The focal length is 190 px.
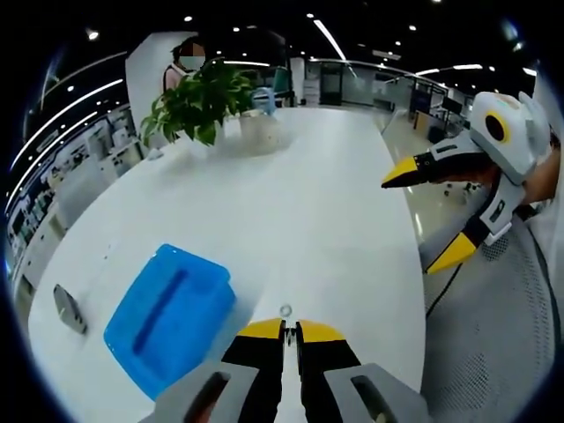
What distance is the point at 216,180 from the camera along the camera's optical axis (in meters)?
0.436

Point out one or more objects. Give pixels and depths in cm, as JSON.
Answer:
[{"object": "washer", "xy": [285, 309], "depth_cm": 20.6}]

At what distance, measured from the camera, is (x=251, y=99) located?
1.587ft

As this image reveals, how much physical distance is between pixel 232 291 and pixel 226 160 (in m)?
0.446

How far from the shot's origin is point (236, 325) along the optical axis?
19.2 cm

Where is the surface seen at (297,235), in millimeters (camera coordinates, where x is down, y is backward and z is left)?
(10, -290, -8)

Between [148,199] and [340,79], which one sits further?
[340,79]

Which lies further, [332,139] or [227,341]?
[332,139]

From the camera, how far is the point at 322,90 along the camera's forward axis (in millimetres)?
4405

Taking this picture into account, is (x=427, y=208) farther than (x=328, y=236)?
Yes

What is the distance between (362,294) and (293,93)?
193.0cm

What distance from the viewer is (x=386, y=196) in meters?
0.358

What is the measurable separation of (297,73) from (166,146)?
5306 mm

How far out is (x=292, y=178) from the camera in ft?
1.370

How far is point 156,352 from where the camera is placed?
0.151 meters

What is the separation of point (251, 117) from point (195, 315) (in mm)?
485

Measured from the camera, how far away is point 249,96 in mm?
463

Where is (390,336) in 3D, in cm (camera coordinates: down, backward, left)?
(12.5, -17.0, -11.6)
